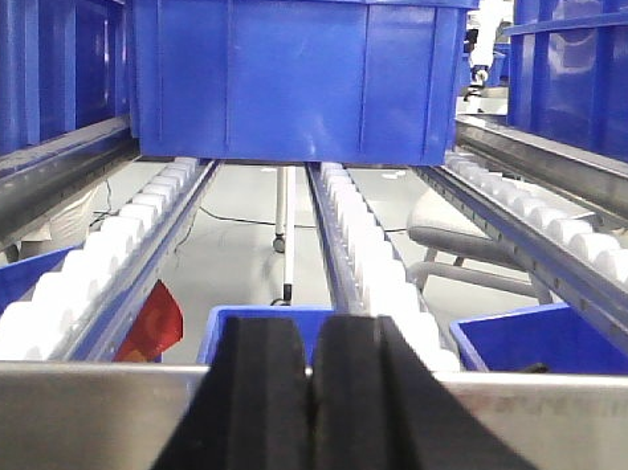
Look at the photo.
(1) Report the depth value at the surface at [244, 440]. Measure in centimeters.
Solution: 7.9 centimeters.
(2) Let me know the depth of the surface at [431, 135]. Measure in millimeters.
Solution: 702 millimeters.
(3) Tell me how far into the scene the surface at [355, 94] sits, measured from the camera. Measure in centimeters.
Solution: 65.8 centimeters.
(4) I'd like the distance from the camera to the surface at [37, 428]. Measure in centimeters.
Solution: 18.4 centimeters.
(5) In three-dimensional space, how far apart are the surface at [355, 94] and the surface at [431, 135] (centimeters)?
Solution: 10.1 centimeters.
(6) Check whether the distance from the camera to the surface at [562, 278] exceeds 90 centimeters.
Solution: No.
